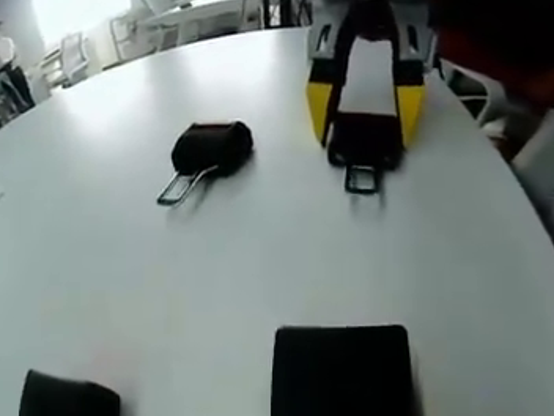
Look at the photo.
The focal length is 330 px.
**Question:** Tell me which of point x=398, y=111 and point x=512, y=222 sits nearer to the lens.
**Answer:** Point x=512, y=222.

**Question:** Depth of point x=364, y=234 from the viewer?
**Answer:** 18.1 centimeters.

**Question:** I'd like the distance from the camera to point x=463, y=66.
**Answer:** 63.2 centimeters.

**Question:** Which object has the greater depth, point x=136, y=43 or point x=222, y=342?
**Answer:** Point x=136, y=43.

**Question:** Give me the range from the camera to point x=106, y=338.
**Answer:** 15.7 centimeters.

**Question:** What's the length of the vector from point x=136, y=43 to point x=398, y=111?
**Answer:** 437.1 centimeters.

